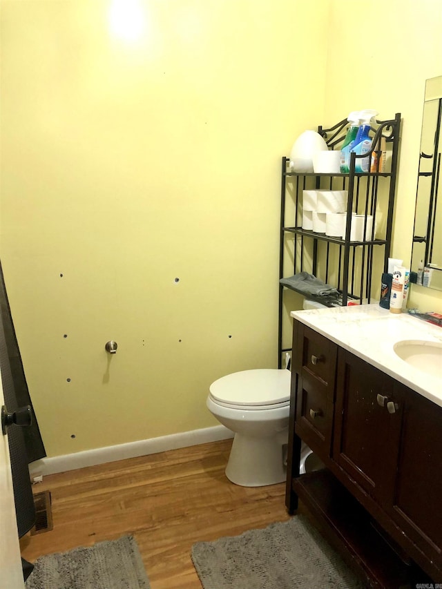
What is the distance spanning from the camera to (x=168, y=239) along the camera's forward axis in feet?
7.49

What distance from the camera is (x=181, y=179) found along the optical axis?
7.37 feet

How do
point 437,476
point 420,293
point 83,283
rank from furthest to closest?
1. point 83,283
2. point 420,293
3. point 437,476

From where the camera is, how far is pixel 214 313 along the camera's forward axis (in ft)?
8.02

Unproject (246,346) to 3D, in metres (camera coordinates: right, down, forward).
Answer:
(0.13, 0.28, 2.55)

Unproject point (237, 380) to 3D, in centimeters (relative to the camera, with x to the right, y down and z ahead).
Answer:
(8, 41, 228)

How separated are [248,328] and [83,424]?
0.96m

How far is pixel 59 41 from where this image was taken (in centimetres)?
195

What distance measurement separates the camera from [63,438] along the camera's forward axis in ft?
7.53

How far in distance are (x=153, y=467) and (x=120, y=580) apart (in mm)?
679

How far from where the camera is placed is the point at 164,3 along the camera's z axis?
2051mm

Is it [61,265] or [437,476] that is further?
[61,265]

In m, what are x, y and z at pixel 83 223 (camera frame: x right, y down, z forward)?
(-0.62, -0.32, 2.13)

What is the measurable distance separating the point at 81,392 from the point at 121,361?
234 millimetres

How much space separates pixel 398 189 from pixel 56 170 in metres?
1.44

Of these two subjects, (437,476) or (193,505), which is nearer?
(437,476)

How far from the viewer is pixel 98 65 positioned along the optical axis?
2.02m

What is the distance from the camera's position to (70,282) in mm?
2168

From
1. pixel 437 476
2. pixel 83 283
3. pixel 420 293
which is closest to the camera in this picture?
pixel 437 476

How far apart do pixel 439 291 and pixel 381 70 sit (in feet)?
3.10

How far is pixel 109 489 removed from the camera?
219cm

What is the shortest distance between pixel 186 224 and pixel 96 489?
1.30 metres

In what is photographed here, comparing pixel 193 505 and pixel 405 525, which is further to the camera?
pixel 193 505
